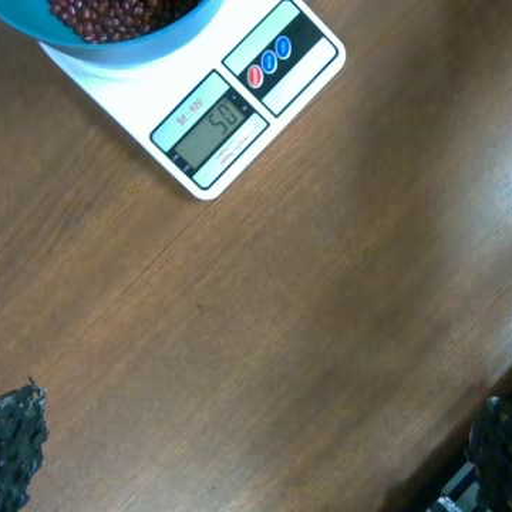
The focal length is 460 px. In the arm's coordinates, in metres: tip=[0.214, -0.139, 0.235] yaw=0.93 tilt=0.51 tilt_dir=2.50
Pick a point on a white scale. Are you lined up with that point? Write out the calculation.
White scale: at (204, 104)
Where the gripper would land: (265, 319)
Offset right in the picture: about -0.045 m
Offset up in the picture: about 0.152 m
Picture right, in the arm's axes = (cos(yaw), sin(yaw)) = (cos(0.93), sin(0.93)) = (0.598, 0.802)
Picture up, in the arm's axes = (-sin(yaw), cos(yaw)) = (-0.802, 0.598)
Move = offset right * picture right + offset up * picture up = -0.045 * (0.598, 0.802) + 0.152 * (-0.802, 0.598) = (-0.149, 0.055) m
Target = tip + move = (0.214, -0.139) + (-0.149, 0.055) = (0.065, -0.084) m
Distance to move = sqrt((-0.149)^2 + 0.055^2) = 0.159 m
Lined up (within 0.02 m)? 0.159 >= 0.02, so no
